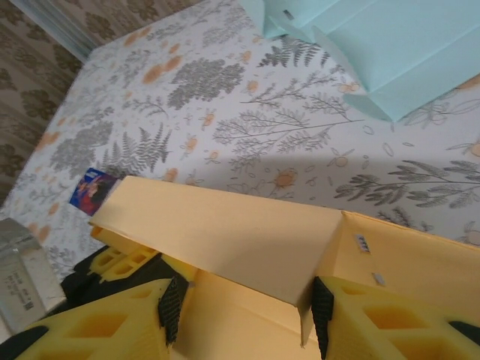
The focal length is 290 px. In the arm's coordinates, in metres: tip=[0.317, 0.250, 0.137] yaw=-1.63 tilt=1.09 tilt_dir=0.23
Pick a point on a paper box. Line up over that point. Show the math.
Paper box: pixel (259, 249)
Where the gripper would land: (250, 293)
Gap right in the picture: about 0.002 m
Gap up in the picture: about 0.016 m
Picture right, in the arm's axes = (cos(yaw), sin(yaw)) = (cos(-1.63), sin(-1.63)) = (-0.059, -0.998)
Picture up, in the arm's axes = (-sin(yaw), cos(yaw)) = (0.998, -0.059)
Move = gap right * picture right + gap up * picture up = 0.002 * (-0.059, -0.998) + 0.016 * (0.998, -0.059) = (0.016, -0.003) m
Goal = tip + move = (0.317, 0.250) + (0.016, -0.003) = (0.333, 0.247) m
Distance to move = sqrt(0.016^2 + (-0.003)^2) = 0.016 m
Lined up before the move (within 0.02 m)? 0.016 < 0.02, so yes
